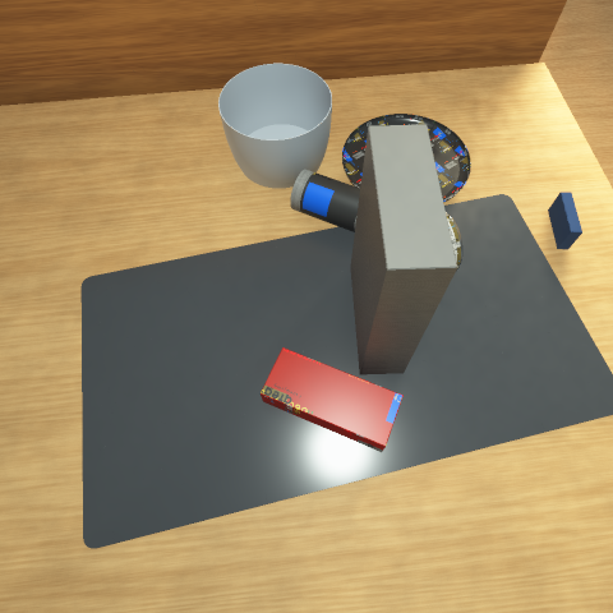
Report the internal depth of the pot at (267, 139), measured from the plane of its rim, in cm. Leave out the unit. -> 9.9
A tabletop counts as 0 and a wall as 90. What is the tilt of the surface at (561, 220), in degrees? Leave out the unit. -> 88
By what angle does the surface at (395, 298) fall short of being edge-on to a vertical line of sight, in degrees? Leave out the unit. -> 0
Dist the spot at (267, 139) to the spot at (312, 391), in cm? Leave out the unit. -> 33.0
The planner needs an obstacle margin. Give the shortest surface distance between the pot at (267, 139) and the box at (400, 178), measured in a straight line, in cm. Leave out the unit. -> 15.5
